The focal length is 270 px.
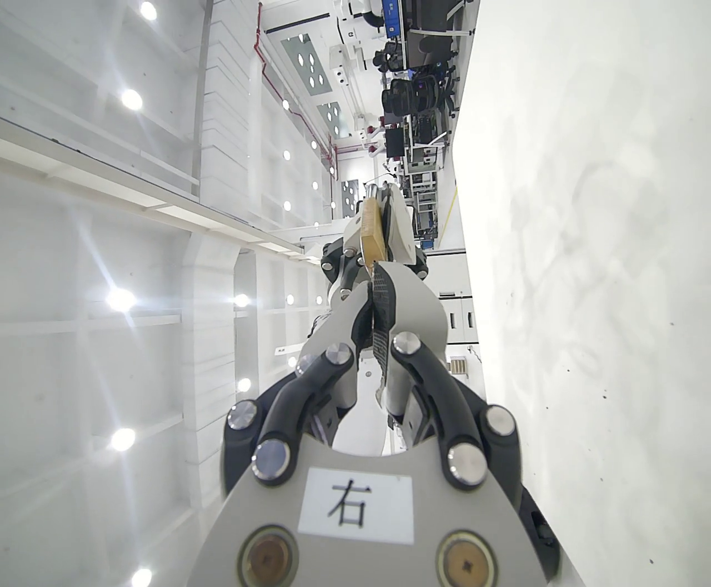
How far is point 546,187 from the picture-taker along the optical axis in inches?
8.30

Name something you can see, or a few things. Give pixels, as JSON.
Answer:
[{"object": "padlock", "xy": [371, 233]}]

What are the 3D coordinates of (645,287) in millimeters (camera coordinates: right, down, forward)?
(145, 6, 123)

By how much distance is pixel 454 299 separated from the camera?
6.651 feet

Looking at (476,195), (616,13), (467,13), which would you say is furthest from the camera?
(467,13)

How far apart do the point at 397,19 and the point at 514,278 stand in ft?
10.057

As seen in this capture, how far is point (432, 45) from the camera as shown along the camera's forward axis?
305.3 cm

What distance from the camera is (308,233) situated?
5.513 m

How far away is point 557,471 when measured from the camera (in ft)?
0.770

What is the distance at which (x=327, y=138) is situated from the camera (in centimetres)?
626.5

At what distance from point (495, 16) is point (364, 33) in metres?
4.227

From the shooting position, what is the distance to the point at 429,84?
12.097 feet

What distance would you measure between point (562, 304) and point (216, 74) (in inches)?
210.58

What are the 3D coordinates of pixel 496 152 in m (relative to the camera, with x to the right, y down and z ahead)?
(0.170, -0.149, 0.313)

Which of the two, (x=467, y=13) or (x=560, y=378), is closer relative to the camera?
(x=560, y=378)

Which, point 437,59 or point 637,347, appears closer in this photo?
point 637,347

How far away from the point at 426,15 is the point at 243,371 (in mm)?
5498

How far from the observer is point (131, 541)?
2584 millimetres
